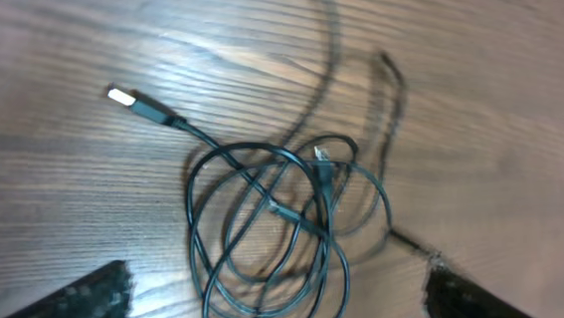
Q1. Report the depth value at the surface at (548, 107). Answer in millimetres. Number only.
A1. 419

Q2. I'm trying to tell which is farther from the camera, the surface at (310, 7) or the surface at (47, 192).
A2. surface at (310, 7)

Q3. Is the surface at (435, 66) at a shallower depth than the surface at (85, 156)?
A3. no

Q4. If I'm looking through this camera, how far away is the surface at (535, 271), in millimetres? Number only.
A4. 501

Q5. is the camera less than 400 mm away from the surface at (318, 86)
A5. yes

